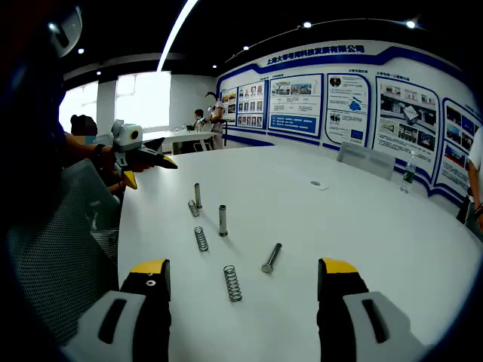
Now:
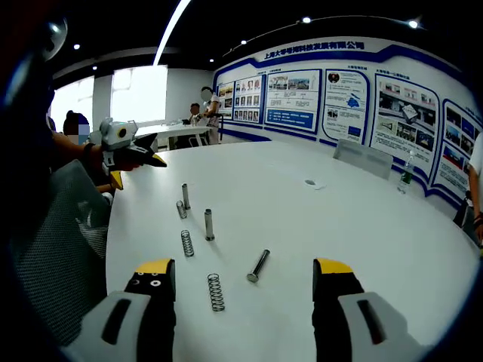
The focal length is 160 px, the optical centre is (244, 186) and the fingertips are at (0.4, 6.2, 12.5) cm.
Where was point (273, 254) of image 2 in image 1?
[284, 248]
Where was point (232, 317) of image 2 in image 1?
[247, 308]
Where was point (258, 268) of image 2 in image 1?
[272, 259]
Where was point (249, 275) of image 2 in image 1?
[264, 266]
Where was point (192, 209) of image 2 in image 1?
[204, 208]
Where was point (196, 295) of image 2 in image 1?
[210, 288]
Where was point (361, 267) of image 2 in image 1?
[365, 264]
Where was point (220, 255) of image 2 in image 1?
[234, 249]
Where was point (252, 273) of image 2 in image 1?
[267, 264]
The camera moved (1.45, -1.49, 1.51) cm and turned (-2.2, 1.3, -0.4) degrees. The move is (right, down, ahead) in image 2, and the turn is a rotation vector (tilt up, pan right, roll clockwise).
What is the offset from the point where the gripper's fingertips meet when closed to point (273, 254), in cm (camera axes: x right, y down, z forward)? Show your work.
In image 1: (284, 248)
Lens distortion: small
With the camera's turn undone = (284, 248) rotated by (2.2, -1.3, 0.4) degrees = (279, 241)
Disparity in y = 241 - 254 = -13 px
Pixels from centre = 241 - 186 = 55 px
Depth = (focal length · move down - pixels from centre · move ahead) / disparity = (160 · (-1.49) - 55 · 1.51) / (-13) = (-238.4 - 83.05) / (-13) = -321.45 / (-13) = 24.7 cm
Right of the camera ≈ 4.8 cm
Down from the camera ≈ 11.2 cm
From the fingertips = (right, down, depth) - fingertips = (4.8, 11.2, 24.7) - (0.4, 6.2, 12.5) = (4.4, 5.0, 12.2) cm
Between the fingers? no
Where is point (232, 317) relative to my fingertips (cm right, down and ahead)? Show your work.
In image 1: (247, 308)
Lens distortion: too large to triangulate
Estimated depth ≈ 13.9 cm
Right of the camera ≈ -1.4 cm
Down from the camera ≈ 15.1 cm
From the fingertips = (right, down, depth) - fingertips = (-1.4, 15.1, 13.9) - (0.4, 6.2, 12.5) = (-1.8, 8.9, 1.4) cm
Between the fingers? no
